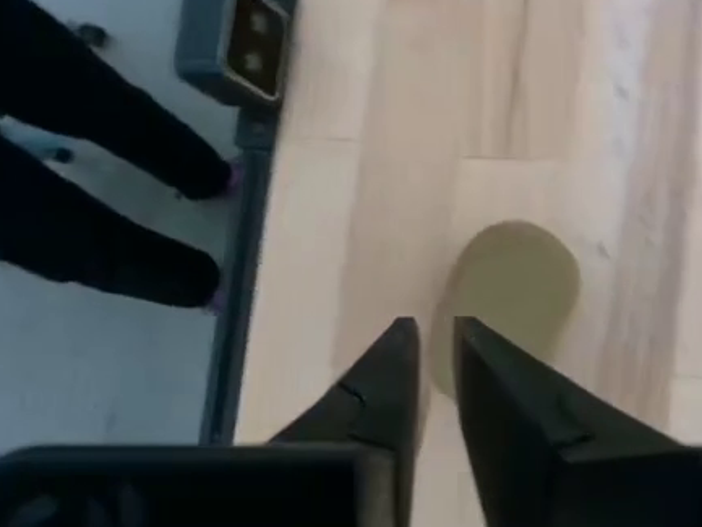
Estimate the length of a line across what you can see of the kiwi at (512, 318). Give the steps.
Actual span ≈ 4.5 cm
Edges: (444, 290), (559, 338)
Span in pixels = sqrt((559 - 444)^2 + (338 - 290)^2) = 125 px
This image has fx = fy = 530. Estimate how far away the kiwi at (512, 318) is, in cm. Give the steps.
Depth = focal length * actual span / span in pixels = 530 * 4.5 / 125 = 19.1 cm
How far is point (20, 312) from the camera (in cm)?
137.5
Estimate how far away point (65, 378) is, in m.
1.309
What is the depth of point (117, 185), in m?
1.305
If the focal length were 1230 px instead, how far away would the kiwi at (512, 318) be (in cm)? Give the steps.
Depth = focal length * actual span / span in pixels = 1230 * 4.5 / 125 = 44.3 cm
